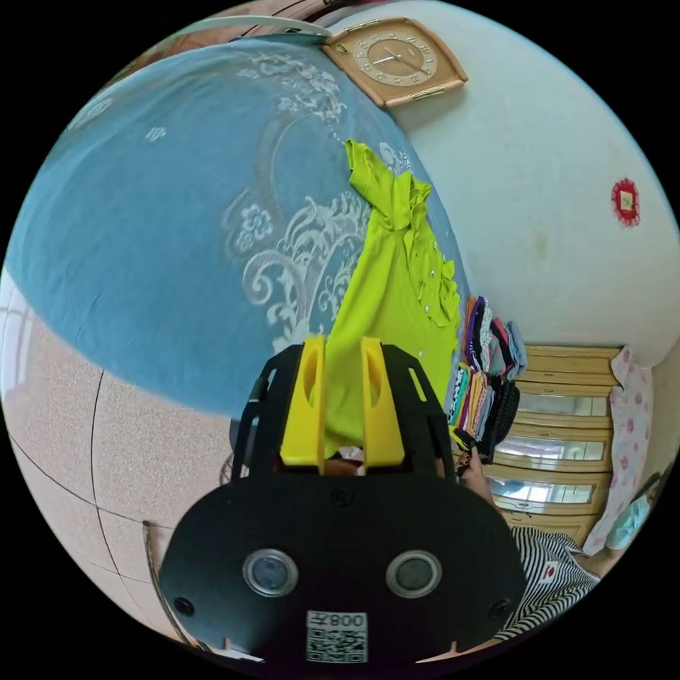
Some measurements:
Okay, how far behind point <226, 185> does point <419, 339> sit? Use metres. Round it. Reply in plain English.
=> In this image, point <419, 339> is behind point <226, 185> by roughly 0.40 m.
If I'm looking through this camera, how far away is point <205, 219>? Use metres. Round it. Reply in plain English.
=> The depth at point <205, 219> is 0.15 m.
Find the distance between point <392, 265> and the camera. Use metres. Round it. Reply in plain English.
=> The depth at point <392, 265> is 0.43 m.
Compute the depth of point <232, 361> in camera coordinates. Use metres. Round it. Reply in plain English.
=> The camera sees point <232, 361> at a depth of 0.19 m.
I'd like to know the distance between point <205, 219> and point <489, 474>. Use metres. Round it. Reply in plain English.
=> The real-world distance between point <205, 219> and point <489, 474> is approximately 2.41 m.
How far away from the viewer does point <275, 173> sit? Use metres. Round it. Reply in plain English.
=> Looking through the camera, point <275, 173> is about 0.21 m away.
From the camera, how far is point <489, 474>? Use metres. Round it. Reply in plain English.
=> From the viewpoint of this photo, point <489, 474> is 1.37 m away.
